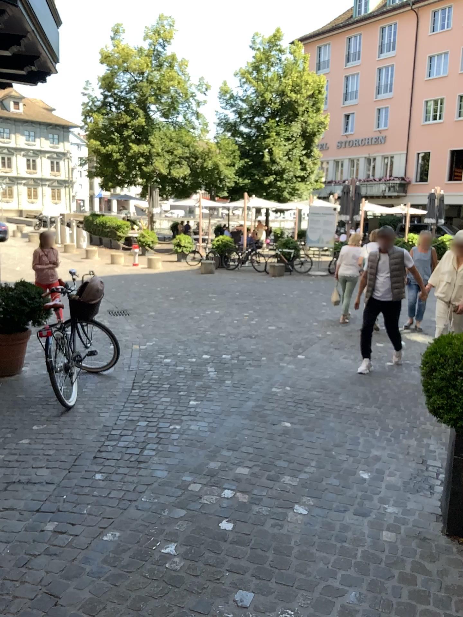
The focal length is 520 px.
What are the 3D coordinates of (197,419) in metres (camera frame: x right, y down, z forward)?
(-0.30, 0.97, 4.45)

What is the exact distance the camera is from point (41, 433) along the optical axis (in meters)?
4.05

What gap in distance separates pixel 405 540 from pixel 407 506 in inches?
14.8

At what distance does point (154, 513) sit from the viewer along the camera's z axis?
9.76 ft

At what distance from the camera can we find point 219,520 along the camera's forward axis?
2.91 m

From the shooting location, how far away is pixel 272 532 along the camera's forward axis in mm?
2805

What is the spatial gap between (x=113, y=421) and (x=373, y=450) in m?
2.11

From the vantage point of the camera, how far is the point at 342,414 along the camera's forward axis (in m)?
4.64

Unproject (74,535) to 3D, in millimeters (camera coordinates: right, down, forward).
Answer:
(-833, 1207, 2740)

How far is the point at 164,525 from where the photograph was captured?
9.37 feet

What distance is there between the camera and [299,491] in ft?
10.7

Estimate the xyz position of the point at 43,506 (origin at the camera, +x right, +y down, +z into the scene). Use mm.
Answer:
(-1099, 1160, 3014)

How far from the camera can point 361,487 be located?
334cm

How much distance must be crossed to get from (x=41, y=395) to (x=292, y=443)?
2.47 metres

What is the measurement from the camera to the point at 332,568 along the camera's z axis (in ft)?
8.27
